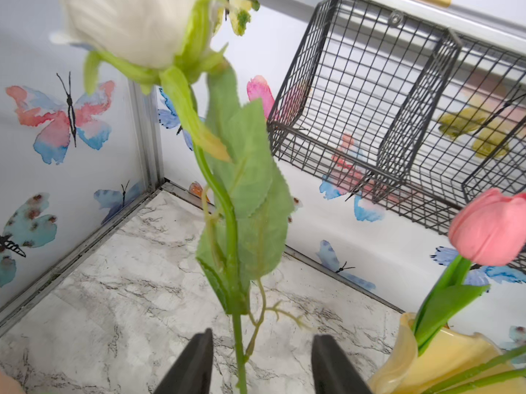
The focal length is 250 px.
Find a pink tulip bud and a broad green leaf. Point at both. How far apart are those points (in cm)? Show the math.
Pink tulip bud: pixel (490, 229), depth ≈ 13.9 cm
Broad green leaf: pixel (453, 298), depth ≈ 17.3 cm
Offset across the image ≈ 4.9 cm
Depth offset = 17.3 - 13.9 = 3.4 cm
Distance = √(offset across the image² + depth offset²) = √(4.9² + 3.4²) = 6.0 cm
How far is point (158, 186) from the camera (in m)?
0.574
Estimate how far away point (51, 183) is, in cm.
38.9
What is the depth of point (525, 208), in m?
0.138
